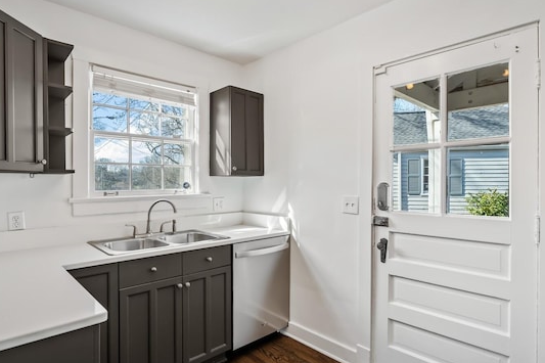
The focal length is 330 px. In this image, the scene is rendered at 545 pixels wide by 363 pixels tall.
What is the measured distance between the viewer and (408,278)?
2123 millimetres

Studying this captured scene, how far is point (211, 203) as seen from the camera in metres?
3.05

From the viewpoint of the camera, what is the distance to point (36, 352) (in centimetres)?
97

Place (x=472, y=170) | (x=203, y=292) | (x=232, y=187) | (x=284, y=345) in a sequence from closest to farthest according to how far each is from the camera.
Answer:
(x=472, y=170) < (x=203, y=292) < (x=284, y=345) < (x=232, y=187)

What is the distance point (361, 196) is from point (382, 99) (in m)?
0.67

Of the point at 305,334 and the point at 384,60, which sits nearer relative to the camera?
the point at 384,60

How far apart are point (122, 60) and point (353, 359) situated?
2779 mm

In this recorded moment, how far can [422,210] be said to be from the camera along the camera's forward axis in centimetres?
207

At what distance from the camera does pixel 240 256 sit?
8.09 feet

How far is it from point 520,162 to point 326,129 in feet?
4.07

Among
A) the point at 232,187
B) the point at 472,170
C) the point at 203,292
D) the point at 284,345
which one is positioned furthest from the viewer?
the point at 232,187

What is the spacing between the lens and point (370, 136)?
230 centimetres

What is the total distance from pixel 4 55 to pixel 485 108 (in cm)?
250

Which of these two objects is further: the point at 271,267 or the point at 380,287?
the point at 271,267

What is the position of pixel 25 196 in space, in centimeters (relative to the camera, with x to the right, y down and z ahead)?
(-156, 10, 205)

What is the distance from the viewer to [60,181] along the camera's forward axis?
2.20 m

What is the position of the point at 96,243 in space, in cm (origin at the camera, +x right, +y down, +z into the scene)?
(-118, 42, 219)

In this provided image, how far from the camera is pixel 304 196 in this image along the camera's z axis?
2.75 metres

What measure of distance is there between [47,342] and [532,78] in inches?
92.0

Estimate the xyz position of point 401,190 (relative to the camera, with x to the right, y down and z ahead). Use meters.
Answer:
(0.83, 0.06, 2.17)

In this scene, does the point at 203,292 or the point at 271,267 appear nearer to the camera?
the point at 203,292

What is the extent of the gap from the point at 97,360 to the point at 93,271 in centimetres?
76

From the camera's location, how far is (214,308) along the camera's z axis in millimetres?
2299
